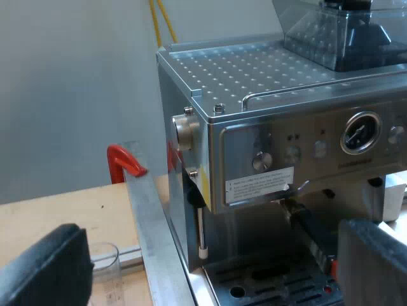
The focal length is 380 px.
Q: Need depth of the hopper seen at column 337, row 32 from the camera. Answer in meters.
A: 0.414 meters
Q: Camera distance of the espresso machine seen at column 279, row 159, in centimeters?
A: 35.6 centimeters
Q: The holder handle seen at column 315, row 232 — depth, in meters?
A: 0.377 meters
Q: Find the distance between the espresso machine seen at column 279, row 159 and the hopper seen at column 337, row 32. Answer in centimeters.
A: 16.3 centimeters
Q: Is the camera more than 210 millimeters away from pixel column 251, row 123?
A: yes
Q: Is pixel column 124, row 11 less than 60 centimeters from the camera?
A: no
